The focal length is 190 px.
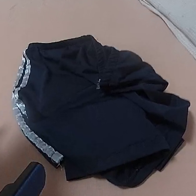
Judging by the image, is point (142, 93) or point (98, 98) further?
point (98, 98)

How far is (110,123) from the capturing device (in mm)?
185

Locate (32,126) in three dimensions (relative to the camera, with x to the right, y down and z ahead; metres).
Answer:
(-0.079, 0.033, 0.218)

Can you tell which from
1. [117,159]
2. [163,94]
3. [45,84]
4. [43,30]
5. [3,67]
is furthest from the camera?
[43,30]

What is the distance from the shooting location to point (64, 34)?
1.280ft

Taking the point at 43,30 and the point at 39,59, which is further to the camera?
the point at 43,30

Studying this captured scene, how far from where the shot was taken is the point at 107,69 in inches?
8.74

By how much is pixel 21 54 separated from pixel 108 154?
0.289m

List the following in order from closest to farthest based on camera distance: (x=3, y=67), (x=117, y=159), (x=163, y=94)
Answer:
1. (x=117, y=159)
2. (x=163, y=94)
3. (x=3, y=67)

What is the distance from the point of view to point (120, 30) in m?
0.378

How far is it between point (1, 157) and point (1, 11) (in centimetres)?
62.1

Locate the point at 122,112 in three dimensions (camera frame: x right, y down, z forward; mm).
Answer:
(25, 14, 188)

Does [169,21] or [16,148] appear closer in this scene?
[16,148]

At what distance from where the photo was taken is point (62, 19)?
44.6cm

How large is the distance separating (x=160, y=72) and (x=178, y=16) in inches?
6.69

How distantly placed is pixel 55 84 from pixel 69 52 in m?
0.060

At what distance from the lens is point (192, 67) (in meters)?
0.272

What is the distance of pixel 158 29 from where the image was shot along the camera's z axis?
36.6 centimetres

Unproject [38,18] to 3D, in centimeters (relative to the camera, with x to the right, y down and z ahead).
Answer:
(-17.3, -22.1, 47.7)

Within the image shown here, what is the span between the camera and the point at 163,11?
1.280ft

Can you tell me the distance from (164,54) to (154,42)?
41 mm

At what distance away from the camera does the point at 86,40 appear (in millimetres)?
296

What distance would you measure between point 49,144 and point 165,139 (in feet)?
0.401
